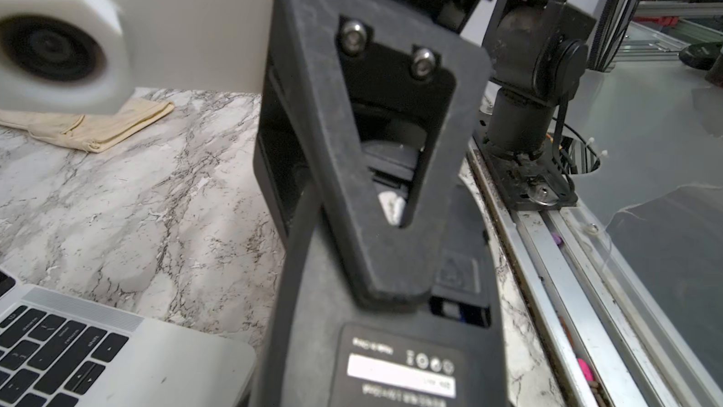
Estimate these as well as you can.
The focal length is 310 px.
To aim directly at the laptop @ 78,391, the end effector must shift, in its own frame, down.
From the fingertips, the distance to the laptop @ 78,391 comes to 209 mm.
